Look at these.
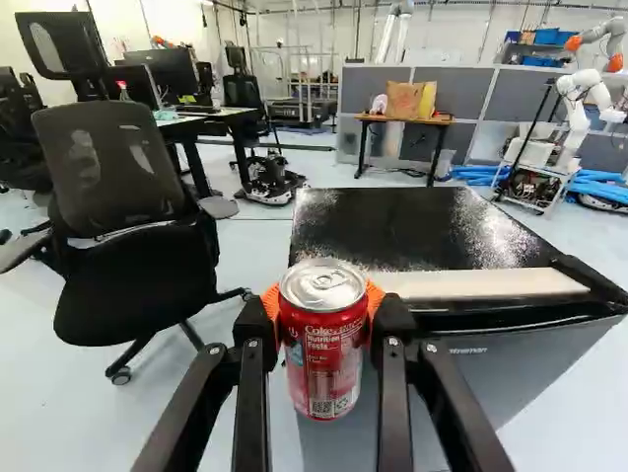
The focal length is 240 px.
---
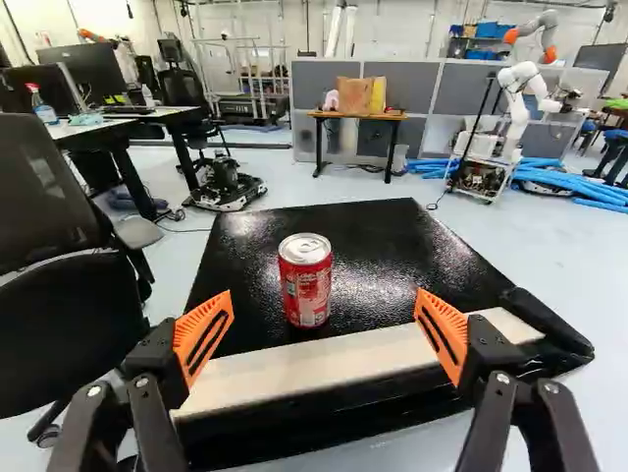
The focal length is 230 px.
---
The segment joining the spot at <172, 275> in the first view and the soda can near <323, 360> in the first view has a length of 82.7 cm.
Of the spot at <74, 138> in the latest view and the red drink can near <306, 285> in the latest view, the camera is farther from the spot at <74, 138> in the latest view.
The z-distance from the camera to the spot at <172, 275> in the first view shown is 81.2 cm.
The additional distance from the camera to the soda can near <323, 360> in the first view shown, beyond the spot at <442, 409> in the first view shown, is 5.1 cm.
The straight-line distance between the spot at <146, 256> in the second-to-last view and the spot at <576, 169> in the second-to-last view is 326.7 cm.
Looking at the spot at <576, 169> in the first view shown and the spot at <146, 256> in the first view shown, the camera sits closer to the spot at <146, 256> in the first view shown.
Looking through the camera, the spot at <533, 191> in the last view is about 262.9 cm away.
